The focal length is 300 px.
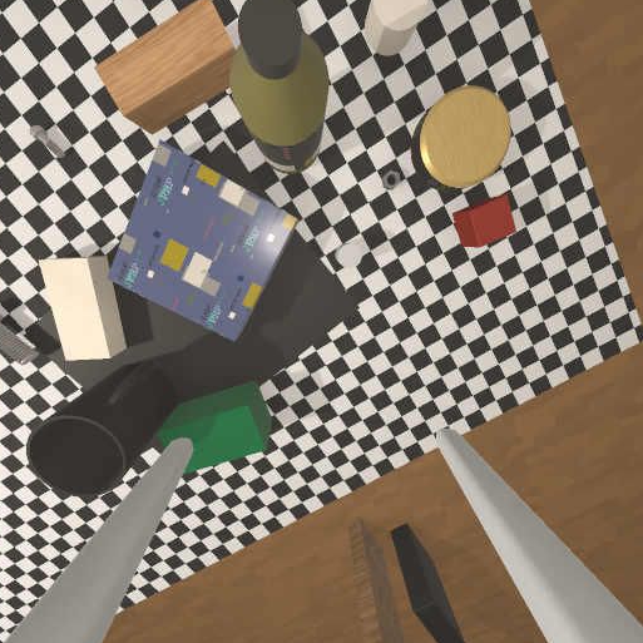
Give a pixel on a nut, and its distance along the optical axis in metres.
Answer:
(396,179), 0.310 metres

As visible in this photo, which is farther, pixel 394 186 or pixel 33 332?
pixel 33 332

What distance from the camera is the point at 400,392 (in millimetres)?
386

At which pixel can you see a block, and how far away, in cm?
(221, 425), 32.2 cm

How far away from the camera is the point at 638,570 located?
5.145ft

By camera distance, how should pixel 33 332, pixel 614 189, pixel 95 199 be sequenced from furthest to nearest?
pixel 614 189 > pixel 33 332 > pixel 95 199

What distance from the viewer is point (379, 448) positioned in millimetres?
408

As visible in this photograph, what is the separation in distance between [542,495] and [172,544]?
5.327ft

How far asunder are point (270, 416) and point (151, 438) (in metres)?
0.133

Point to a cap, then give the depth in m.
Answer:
(349, 255), 0.306 m

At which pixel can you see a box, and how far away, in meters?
[199,243], 0.285 meters

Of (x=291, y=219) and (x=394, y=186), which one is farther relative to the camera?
(x=394, y=186)

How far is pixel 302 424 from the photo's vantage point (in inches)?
15.44

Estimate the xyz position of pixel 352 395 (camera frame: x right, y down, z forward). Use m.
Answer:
(0.039, 0.093, 0.384)

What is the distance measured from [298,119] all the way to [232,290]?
166 mm

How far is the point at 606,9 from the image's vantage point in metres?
0.909

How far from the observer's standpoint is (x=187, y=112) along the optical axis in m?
0.288

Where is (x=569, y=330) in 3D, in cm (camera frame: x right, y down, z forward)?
(30.0, 1.0, 37.4)

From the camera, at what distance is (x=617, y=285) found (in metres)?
0.361

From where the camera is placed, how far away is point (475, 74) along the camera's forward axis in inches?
11.58

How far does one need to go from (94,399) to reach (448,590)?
1986mm

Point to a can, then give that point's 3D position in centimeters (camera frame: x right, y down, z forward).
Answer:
[461,139], at (12.9, -16.8, 27.8)

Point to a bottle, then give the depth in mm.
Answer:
(280, 88), 163 mm
